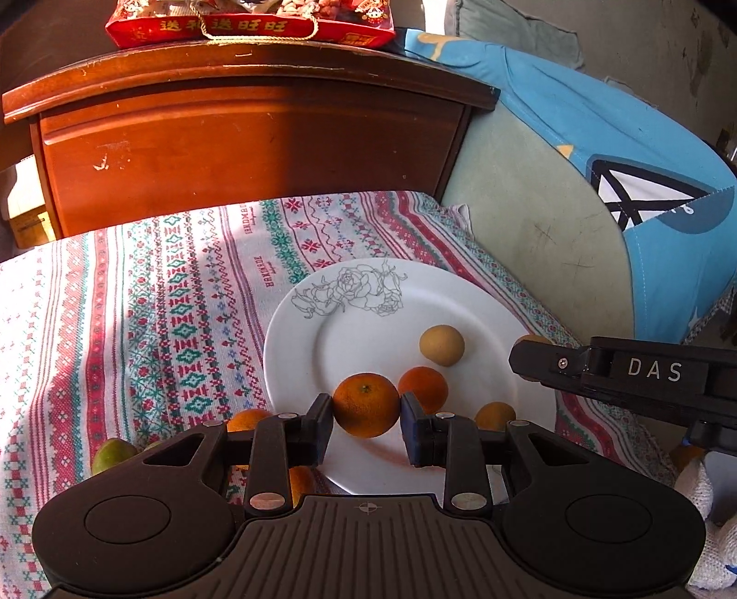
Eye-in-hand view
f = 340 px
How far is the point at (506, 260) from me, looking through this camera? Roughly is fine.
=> 36 centimetres from the camera.
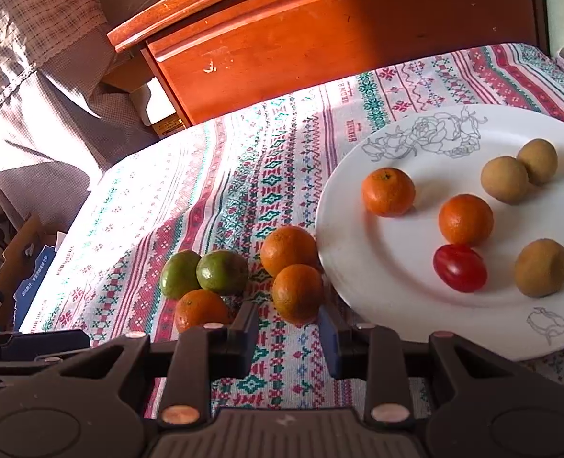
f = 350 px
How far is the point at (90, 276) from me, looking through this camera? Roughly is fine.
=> 30 centimetres from the camera.
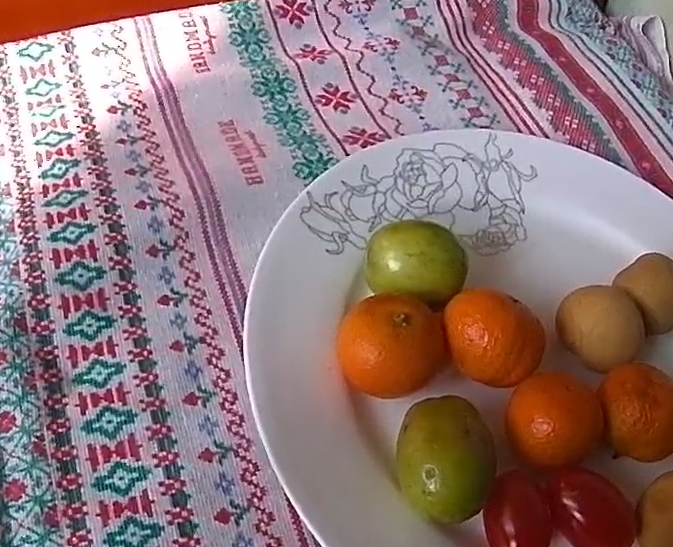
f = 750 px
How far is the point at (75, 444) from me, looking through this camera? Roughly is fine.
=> 21 centimetres from the camera.
